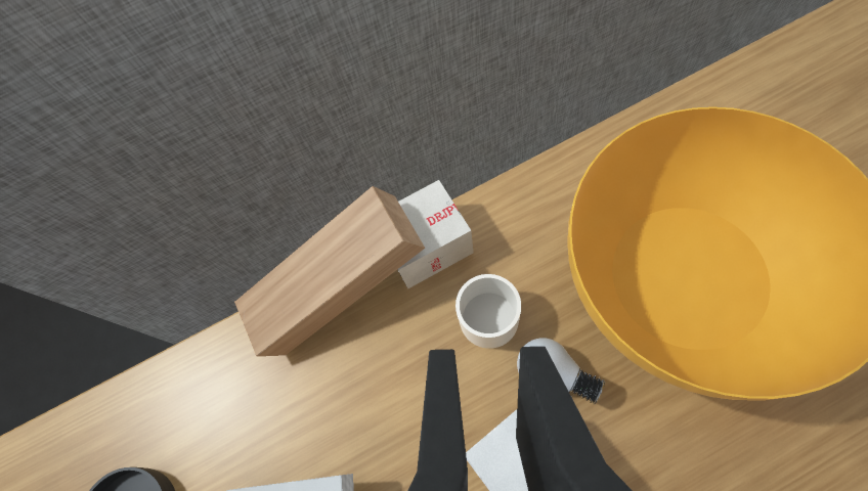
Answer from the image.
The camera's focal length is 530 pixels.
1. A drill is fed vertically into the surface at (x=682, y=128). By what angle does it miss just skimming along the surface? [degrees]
~9°
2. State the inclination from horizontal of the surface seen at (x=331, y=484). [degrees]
~21°
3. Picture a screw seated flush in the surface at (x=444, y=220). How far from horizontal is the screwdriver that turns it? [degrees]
~90°
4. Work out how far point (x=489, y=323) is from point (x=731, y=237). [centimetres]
~18 cm
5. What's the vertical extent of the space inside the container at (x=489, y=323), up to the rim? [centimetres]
~3 cm
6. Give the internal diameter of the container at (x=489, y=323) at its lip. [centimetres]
~4 cm
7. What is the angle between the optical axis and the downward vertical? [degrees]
~23°
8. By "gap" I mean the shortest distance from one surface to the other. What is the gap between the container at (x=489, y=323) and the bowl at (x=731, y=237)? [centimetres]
~3 cm
